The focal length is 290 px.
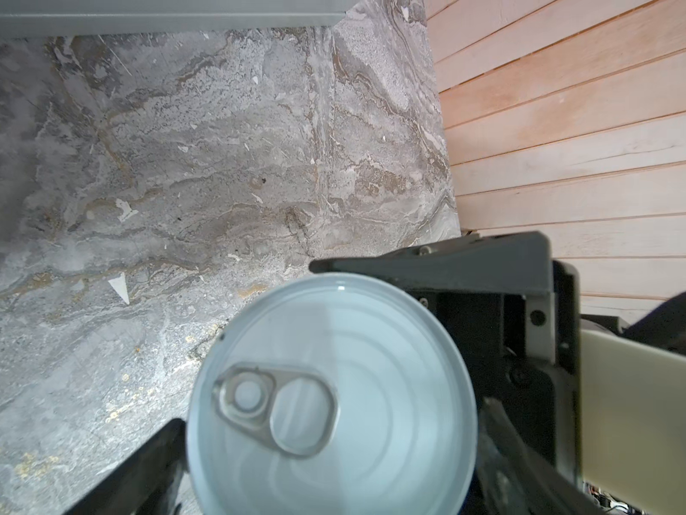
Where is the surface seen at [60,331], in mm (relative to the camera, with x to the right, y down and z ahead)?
(-170, 42, 164)

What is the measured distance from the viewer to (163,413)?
0.670 ft

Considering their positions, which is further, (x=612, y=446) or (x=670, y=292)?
(x=670, y=292)

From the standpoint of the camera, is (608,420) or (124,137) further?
(124,137)

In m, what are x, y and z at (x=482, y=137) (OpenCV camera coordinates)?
(0.272, -0.218, 0.586)

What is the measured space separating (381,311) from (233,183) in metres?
0.209

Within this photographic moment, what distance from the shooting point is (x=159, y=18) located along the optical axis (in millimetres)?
191

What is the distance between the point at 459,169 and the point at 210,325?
1.920 ft

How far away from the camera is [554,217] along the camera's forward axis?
1.887ft

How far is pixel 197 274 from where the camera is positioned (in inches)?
8.77

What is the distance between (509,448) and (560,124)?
0.601 m

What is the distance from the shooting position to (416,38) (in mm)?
468

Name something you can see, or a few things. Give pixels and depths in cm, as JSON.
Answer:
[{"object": "pull-tab can", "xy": [331, 397], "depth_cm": 7.6}]

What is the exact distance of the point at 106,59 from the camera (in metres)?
0.181

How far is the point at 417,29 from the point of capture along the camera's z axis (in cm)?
47.1

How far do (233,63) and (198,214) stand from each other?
0.410ft

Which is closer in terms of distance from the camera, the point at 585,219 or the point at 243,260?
the point at 243,260

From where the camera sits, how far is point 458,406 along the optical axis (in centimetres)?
7.9
